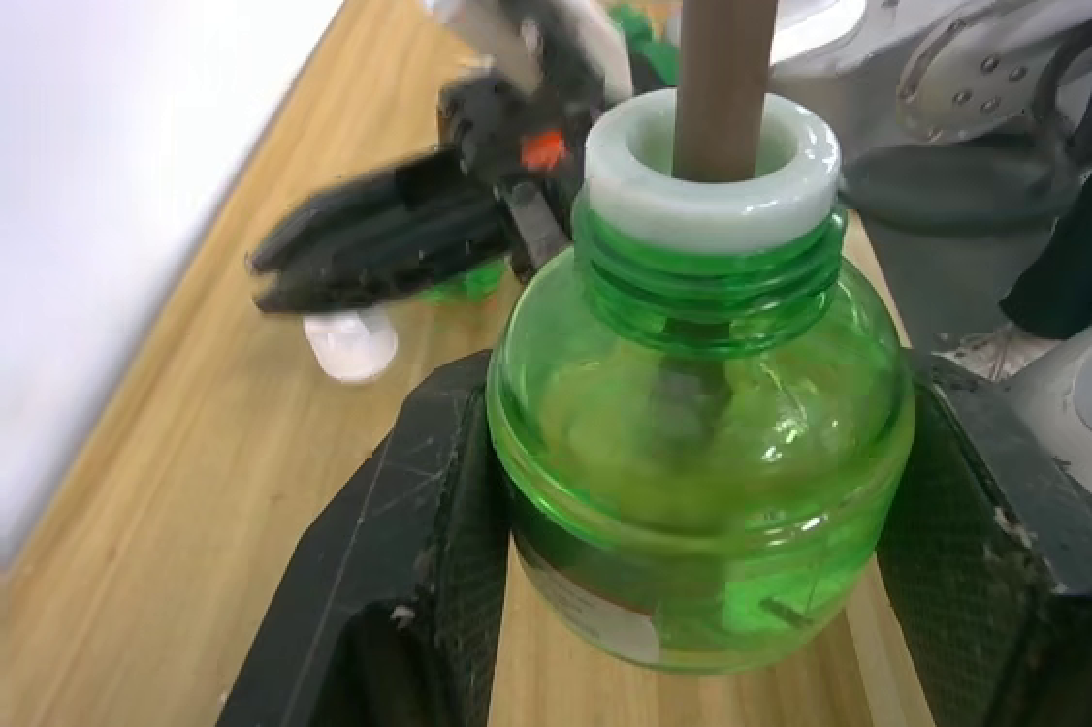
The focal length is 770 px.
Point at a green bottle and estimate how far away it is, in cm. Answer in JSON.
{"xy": [701, 394], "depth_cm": 6.6}
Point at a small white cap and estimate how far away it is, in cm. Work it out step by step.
Position in the image: (352, 342)
Opposite edges: (315, 351), (396, 342)
Size in pixels = √((396 - 315)² + (351 - 342)²) = 81 px
True size ≈ 2.6 cm
Distance from the camera = focal length × true size / size in pixels = 770 × 2.6 / 81 = 24.7 cm
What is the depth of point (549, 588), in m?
0.079
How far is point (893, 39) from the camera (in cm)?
22.6
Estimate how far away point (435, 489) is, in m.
0.065
